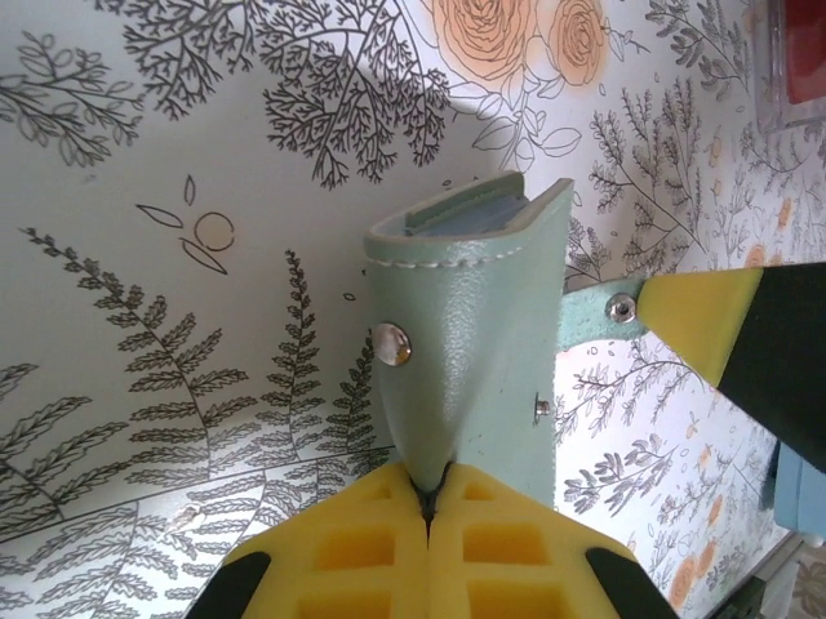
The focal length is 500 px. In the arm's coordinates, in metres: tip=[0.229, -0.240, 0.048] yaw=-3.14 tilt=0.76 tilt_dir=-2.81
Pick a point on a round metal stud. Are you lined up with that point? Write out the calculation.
Round metal stud: at (391, 342)
Spot straight below the gripper: (327, 431)
Offset right in the picture ≈ -0.008 m (measured in the arm's xy plane; from this camera angle, the point appears right of the landing spot)
Offset up in the picture ≈ 0.031 m
Picture right, in the arm's axes = (cos(yaw), sin(yaw)) = (cos(-3.14), sin(-3.14)) = (-1.000, -0.002)
Picture up, in the arm's axes = (-sin(yaw), cos(yaw)) = (0.002, -1.000)
Move = offset right * picture right + offset up * picture up = -0.008 * (-1.000, -0.002) + 0.031 * (0.002, -1.000) = (0.008, -0.031) m
New position = tip + move = (0.229, -0.240) + (0.008, -0.031) = (0.237, -0.271) m
Length of the move = sqrt(0.008^2 + (-0.031)^2) = 0.032 m
Lined up (within 0.02 m)? 0.032 >= 0.02, so no
